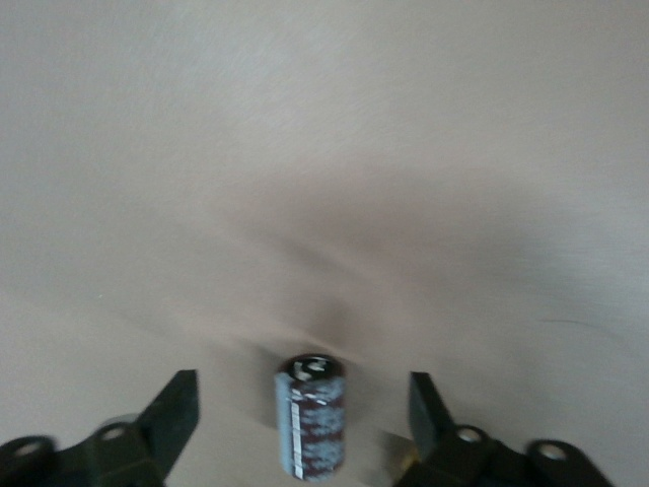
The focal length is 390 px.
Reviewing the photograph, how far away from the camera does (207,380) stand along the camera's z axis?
0.653 ft

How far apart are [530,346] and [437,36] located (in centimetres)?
13.9

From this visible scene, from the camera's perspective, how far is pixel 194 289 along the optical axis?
0.189 m

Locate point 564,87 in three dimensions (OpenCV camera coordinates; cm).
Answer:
(9.3, -6.3, 15.4)

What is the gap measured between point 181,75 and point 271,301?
0.355 ft

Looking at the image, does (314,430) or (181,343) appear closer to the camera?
(314,430)

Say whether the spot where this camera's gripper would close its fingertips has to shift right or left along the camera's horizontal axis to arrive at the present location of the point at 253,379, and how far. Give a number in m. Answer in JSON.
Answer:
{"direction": "left", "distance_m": 0.027}

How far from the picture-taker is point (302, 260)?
180 mm

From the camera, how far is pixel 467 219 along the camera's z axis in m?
0.168

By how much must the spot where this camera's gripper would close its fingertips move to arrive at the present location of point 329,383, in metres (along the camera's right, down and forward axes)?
(0.011, -0.005, 0.003)

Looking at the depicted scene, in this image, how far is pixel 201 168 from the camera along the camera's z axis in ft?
0.580

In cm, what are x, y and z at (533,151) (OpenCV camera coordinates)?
(8.4, -3.9, 16.0)

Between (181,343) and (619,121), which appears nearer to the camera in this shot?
(619,121)

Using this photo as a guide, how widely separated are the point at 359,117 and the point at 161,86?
0.288ft

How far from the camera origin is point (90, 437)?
0.349 feet

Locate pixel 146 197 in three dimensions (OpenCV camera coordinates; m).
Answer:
(-0.085, -0.024, 0.183)

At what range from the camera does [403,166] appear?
0.548 ft

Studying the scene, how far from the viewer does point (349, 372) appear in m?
0.189

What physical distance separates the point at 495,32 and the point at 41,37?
0.193 metres

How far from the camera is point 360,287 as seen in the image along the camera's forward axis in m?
0.180

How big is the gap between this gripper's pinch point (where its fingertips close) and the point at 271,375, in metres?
0.035

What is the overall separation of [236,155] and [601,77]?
0.495 feet

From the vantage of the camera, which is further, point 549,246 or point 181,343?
point 181,343

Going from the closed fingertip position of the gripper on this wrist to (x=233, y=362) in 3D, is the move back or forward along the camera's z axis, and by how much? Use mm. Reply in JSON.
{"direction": "forward", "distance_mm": 31}

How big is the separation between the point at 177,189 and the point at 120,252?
44mm
